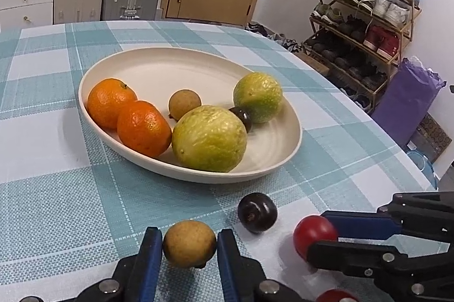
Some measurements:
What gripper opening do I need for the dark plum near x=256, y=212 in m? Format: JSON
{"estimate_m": 0.030}

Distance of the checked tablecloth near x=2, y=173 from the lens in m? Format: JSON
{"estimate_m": 0.179}

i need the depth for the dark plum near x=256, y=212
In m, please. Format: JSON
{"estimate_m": 0.180}

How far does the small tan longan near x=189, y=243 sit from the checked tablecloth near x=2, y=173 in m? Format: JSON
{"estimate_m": 0.171}

